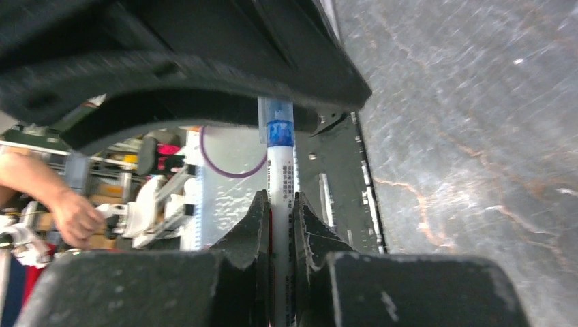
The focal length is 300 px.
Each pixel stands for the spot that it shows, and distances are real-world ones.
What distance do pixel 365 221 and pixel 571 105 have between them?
0.653ft

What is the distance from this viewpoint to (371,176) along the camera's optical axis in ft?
1.108

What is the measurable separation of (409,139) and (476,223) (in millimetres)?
104

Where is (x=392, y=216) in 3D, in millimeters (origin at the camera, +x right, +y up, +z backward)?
(109, -54, -305)

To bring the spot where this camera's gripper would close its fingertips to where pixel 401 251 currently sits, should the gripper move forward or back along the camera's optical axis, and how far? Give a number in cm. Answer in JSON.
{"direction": "forward", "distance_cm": 14.1}

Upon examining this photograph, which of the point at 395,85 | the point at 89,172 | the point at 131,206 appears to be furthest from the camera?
the point at 89,172

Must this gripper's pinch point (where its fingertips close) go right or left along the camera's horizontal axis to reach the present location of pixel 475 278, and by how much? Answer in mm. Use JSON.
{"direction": "right", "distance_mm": 22}

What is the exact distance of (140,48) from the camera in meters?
0.082

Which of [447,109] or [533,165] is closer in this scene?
[533,165]

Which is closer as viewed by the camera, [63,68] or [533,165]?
[63,68]

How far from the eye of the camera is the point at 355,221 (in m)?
0.341

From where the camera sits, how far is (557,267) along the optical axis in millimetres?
201

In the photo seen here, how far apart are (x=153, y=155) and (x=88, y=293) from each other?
2.427 m

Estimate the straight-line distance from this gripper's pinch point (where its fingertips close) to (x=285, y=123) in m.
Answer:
0.041

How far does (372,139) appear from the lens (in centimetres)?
34.5

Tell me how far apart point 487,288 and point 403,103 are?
319 millimetres

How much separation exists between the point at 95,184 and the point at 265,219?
3.734 metres

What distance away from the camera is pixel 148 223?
880 millimetres

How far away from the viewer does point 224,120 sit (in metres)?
0.144

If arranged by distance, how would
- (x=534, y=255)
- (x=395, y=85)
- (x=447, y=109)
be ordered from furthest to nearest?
1. (x=395, y=85)
2. (x=447, y=109)
3. (x=534, y=255)

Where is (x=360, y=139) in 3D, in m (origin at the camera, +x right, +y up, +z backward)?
(0.089, 0.031, -0.360)

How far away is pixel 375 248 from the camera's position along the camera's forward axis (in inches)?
12.37

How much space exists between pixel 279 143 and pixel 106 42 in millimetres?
68

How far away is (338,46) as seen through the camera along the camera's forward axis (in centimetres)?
12.1

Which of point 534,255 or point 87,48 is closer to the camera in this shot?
point 87,48

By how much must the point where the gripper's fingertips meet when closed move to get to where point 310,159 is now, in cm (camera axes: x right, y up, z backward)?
(3.4, 2.5, -27.1)

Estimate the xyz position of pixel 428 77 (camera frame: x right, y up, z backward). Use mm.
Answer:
(146, 91, -305)
